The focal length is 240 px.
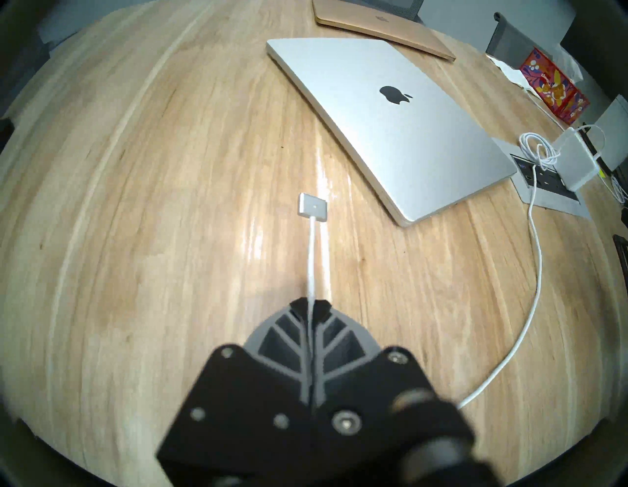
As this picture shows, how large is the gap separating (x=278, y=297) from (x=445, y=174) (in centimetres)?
20.6

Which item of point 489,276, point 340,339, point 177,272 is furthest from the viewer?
point 489,276

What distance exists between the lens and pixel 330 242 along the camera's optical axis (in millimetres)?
193

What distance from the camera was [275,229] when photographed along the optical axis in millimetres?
188

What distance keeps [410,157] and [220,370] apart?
24.3 cm

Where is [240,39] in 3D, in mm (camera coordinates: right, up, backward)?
(-109, 309, -310)

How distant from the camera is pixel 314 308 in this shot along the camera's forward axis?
0.381ft

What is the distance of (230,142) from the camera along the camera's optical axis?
0.217 metres

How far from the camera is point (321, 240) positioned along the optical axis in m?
0.192

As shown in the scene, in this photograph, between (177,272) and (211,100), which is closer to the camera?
(177,272)

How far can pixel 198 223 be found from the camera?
0.582 ft

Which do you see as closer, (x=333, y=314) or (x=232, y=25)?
(x=333, y=314)

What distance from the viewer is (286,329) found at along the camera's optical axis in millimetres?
101

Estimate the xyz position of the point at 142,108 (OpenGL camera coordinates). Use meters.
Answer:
(-0.180, 0.143, -0.216)

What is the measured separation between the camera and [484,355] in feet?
0.581

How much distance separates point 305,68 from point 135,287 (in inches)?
11.54

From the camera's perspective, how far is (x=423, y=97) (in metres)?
0.295

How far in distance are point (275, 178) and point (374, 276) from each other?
0.120m

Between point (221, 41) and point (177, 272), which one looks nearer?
point (177, 272)

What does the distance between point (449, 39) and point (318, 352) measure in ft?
2.764

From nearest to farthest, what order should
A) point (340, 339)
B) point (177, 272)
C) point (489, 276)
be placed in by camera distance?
point (340, 339) → point (177, 272) → point (489, 276)

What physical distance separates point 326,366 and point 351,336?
2.0 cm

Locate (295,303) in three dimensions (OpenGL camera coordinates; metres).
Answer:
(-0.009, -0.029, -0.118)
